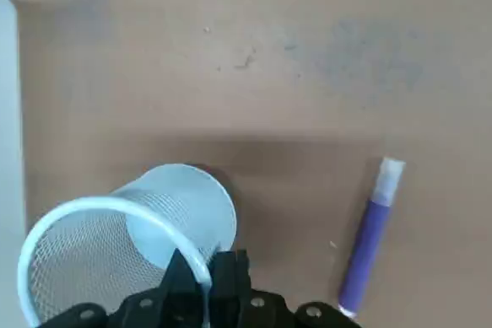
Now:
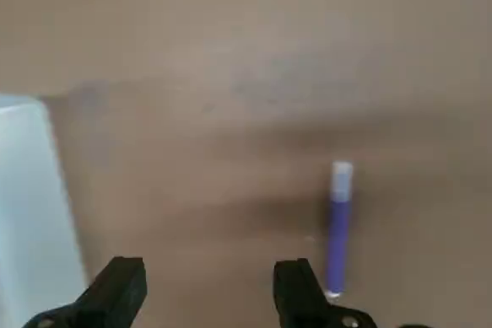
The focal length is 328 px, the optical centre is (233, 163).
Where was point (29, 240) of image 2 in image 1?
out of view
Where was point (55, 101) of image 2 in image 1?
[33, 8]
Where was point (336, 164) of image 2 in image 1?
[386, 159]
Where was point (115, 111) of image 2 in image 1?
[119, 40]
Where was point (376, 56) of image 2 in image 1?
[460, 43]
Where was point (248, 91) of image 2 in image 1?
[302, 51]
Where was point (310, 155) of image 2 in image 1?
[359, 145]
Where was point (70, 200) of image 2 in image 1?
[26, 149]
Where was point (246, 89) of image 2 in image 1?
[300, 49]
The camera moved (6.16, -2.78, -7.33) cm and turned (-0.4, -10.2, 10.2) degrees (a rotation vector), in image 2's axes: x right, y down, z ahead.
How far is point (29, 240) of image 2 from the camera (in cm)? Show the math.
Same point in image 1: out of view, so can't triangulate
Depth by eye ≈ 37.0 cm
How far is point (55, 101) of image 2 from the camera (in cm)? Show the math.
Same point in image 1: (33, 8)
Lens distortion: small
Corrected for the turn = (33, 8) rotated by (0.4, 10.2, -10.2) degrees = (84, 49)
Parallax in y = 49 - 101 = -52 px
Pixels from centre = 49 - 163 = -114 px
Depth = (focal length × move down - pixels from centre × move ahead) / parallax = (328 × (-2.78) - (-114) × (-7.33)) / (-52) = (-911.84 - 835.62) / (-52) = -1747.46 / (-52) = 33.6 cm
